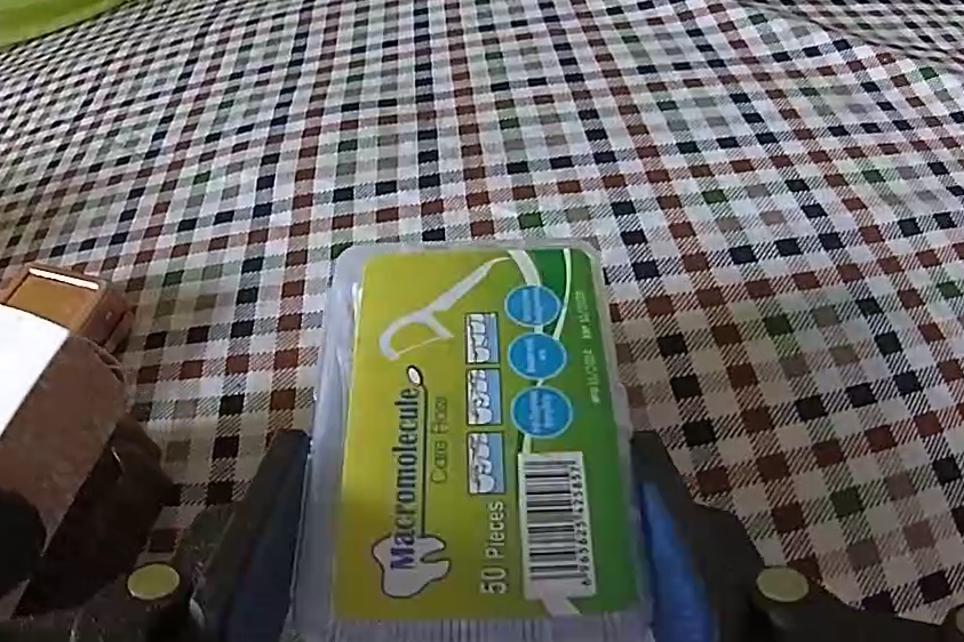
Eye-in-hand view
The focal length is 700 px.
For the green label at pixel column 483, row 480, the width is 4.3 cm.
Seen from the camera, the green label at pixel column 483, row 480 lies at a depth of 10.1 cm.
